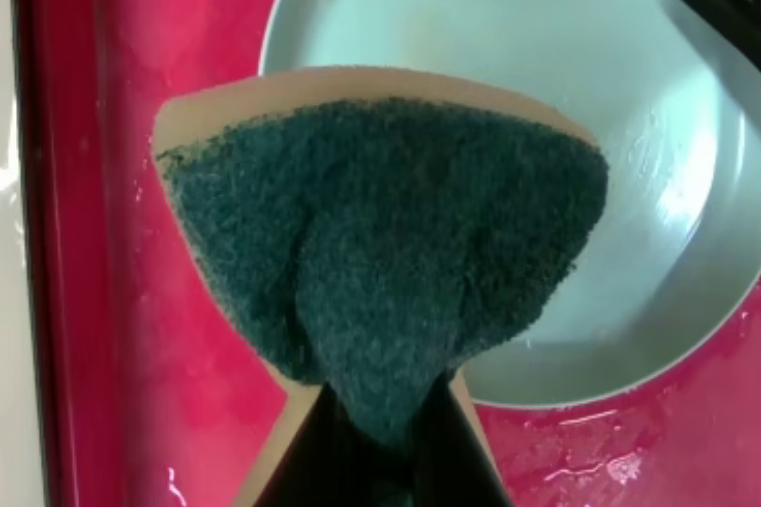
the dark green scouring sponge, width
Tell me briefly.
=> I'd say 38 mm.
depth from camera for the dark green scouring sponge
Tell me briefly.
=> Roughly 76 mm from the viewpoint.
